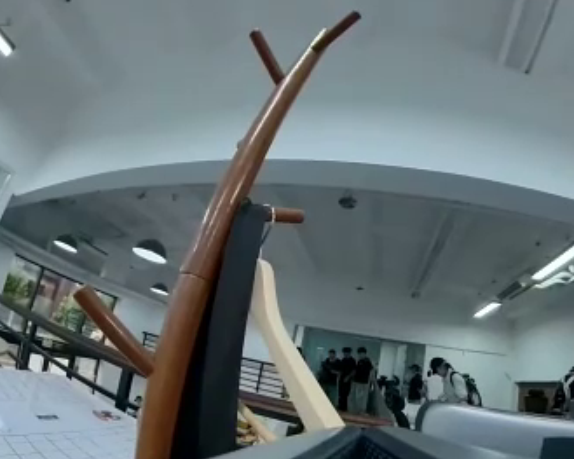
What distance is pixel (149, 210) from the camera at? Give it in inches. Pixel (149, 210) sits about 178.0 in away.
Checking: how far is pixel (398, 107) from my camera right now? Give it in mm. Around 1522 mm.
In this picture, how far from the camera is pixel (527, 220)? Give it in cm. It's about 258.3 cm away.
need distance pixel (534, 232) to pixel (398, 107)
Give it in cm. My estimate is 296.4 cm.
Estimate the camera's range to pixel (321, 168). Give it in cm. The depth is 142.1 cm.
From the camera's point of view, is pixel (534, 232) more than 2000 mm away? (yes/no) yes
